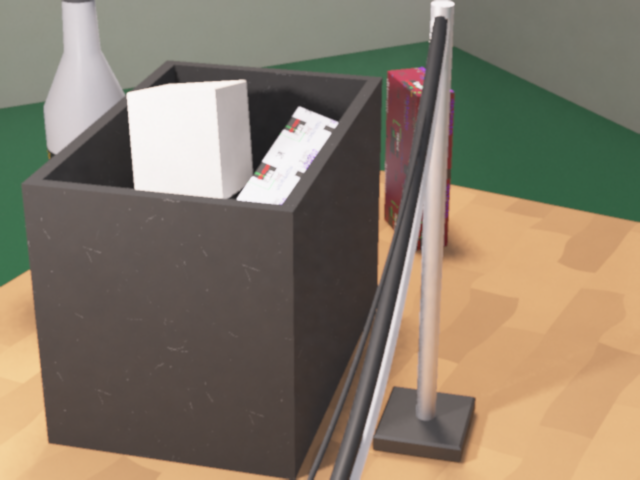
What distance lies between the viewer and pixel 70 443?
102.9 centimetres

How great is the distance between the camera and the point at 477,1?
16.047 feet

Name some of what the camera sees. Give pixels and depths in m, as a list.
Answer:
- box [191,138]: 0.998 m

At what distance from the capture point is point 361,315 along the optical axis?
118.3cm

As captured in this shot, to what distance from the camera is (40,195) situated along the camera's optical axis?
94.1 centimetres

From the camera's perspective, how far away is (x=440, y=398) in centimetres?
106.7

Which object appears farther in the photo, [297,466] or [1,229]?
[1,229]

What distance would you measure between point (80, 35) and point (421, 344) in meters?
0.41

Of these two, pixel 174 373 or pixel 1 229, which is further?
pixel 1 229

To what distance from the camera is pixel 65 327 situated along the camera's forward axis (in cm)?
98.4

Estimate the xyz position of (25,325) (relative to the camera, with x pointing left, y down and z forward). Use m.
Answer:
(0.269, 0.078, 1.207)

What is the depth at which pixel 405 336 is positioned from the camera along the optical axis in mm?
1190

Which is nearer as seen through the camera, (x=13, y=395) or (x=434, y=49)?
(x=434, y=49)

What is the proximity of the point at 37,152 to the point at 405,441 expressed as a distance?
322.7 cm

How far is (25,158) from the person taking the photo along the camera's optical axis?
4028 mm

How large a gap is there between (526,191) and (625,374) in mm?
2704

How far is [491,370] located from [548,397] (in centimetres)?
6.0

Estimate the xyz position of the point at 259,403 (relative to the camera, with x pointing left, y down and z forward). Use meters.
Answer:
(0.044, 0.120, 0.970)
